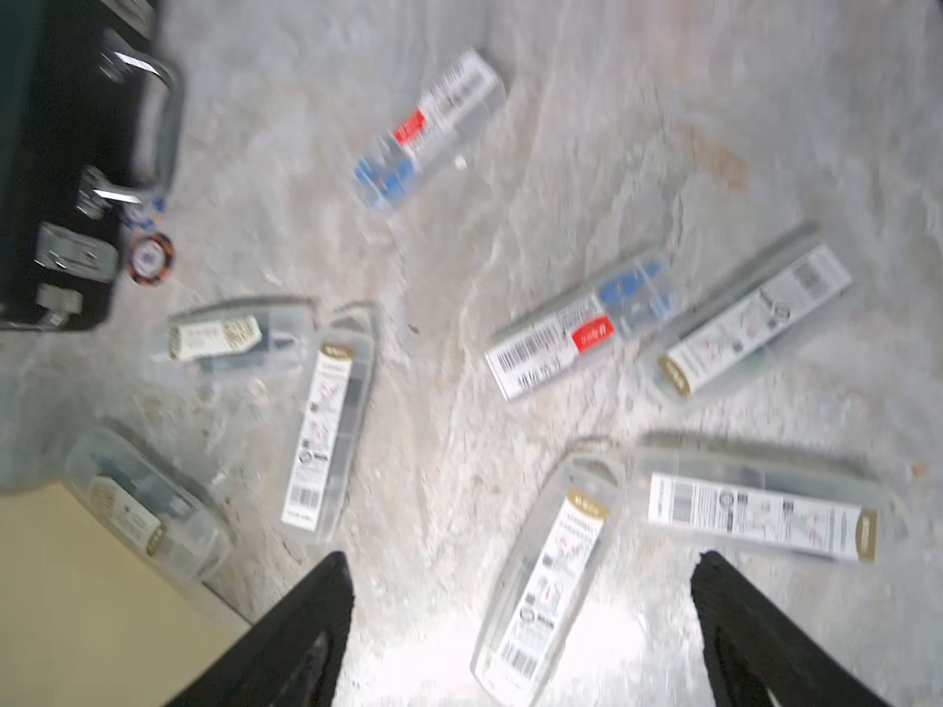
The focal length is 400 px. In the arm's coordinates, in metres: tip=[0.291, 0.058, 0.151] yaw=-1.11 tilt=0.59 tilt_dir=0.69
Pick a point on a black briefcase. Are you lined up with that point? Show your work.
Black briefcase: pixel (47, 67)
Spot straight below the gripper: (550, 466)
Gap right in the picture ≈ -0.347 m
Gap up in the picture ≈ 0.249 m
Picture right, in the arm's axes = (cos(yaw), sin(yaw)) = (cos(-1.11), sin(-1.11)) = (0.445, -0.896)
Picture up, in the arm's axes = (-sin(yaw), cos(yaw)) = (0.896, 0.445)
Move = gap right × picture right + gap up × picture up = -0.347 × (0.445, -0.896) + 0.249 × (0.896, 0.445) = (0.069, 0.422) m
New position = tip + move = (0.291, 0.058) + (0.069, 0.422) = (0.360, 0.480) m
Length of the move = √(0.069² + 0.422²) = 0.428 m
Lined up (within 0.02 m)? 0.428 ≥ 0.02, so no
